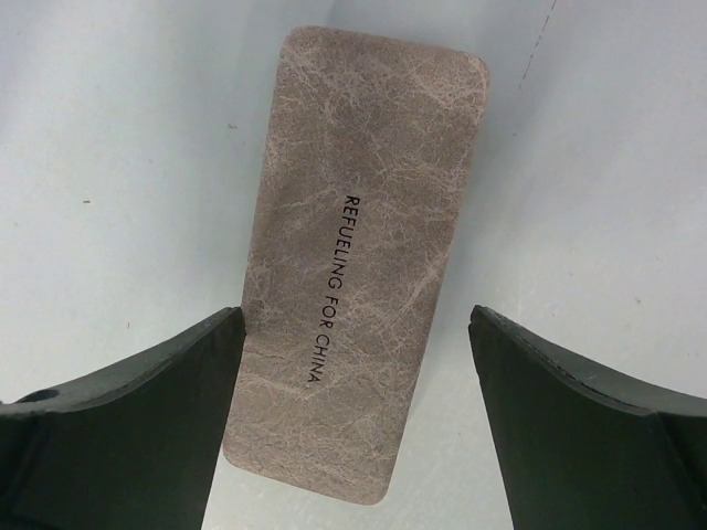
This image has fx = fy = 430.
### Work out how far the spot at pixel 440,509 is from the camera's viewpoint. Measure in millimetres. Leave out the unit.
202

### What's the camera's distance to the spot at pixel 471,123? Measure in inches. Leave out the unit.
5.5

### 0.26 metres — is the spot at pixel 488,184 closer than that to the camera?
Yes.

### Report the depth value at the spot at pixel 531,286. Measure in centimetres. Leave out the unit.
17.8

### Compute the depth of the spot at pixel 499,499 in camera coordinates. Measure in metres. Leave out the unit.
0.199

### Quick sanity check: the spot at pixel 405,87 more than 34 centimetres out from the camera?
No.

